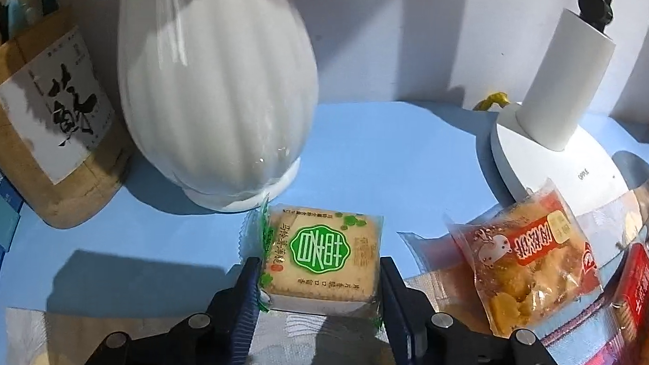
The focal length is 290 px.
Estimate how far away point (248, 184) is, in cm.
12.9
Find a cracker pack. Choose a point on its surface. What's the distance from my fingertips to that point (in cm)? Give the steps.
Where the fingertips would meet: at (314, 264), depth: about 13.1 cm
Cracker pack: at (320, 262), depth: about 11.3 cm
Forward = object depth - fingertip depth = 11.3 - 13.1 = -1.8 cm
Right of the fingertips: about 0.2 cm
Down from the fingertips: about -0.5 cm
Distance = sqrt(forward^2 + right^2 + down^2) = sqrt((-1.8)^2 + 0.2^2 + (-0.5)^2) = 1.9 cm
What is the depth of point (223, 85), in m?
0.088
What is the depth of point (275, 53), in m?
0.093
